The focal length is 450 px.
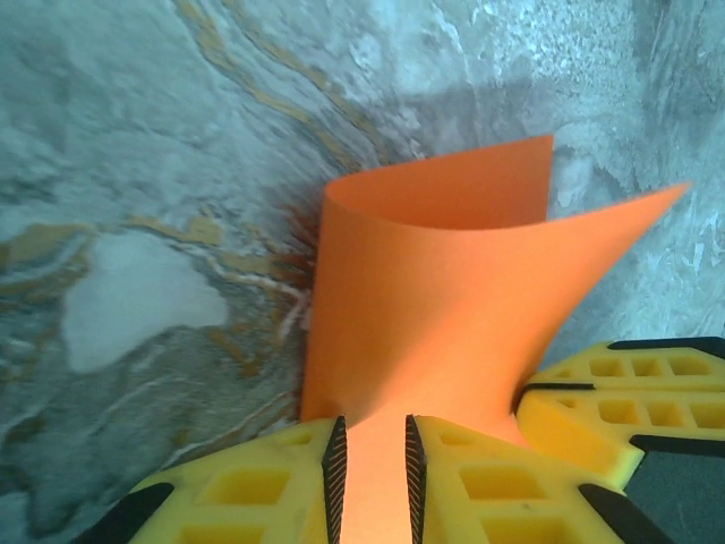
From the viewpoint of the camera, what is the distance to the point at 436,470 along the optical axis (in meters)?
0.07

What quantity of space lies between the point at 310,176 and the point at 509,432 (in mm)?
124

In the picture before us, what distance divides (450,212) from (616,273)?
135 mm

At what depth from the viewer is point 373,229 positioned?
0.08m

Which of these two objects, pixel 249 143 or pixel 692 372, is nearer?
pixel 249 143

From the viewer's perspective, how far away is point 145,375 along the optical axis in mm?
64

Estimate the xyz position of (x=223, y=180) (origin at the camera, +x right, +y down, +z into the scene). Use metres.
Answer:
(-0.021, -0.013, 0.065)

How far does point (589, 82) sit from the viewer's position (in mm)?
135

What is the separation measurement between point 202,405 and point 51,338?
2.5 centimetres

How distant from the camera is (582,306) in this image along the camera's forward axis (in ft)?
0.58

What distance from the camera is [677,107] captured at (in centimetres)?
19.9

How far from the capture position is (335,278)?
0.08 meters

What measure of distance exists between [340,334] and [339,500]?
33 mm

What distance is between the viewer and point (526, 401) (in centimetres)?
14.7

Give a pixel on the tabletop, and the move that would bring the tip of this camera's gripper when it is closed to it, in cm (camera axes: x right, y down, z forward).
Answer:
(137, 170), offset (-3.1, -4.8, -3.6)

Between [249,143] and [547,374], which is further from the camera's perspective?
[547,374]

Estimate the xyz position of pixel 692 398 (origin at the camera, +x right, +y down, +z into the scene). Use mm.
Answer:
(94, 37, 128)

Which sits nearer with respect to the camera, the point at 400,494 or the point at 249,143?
the point at 249,143
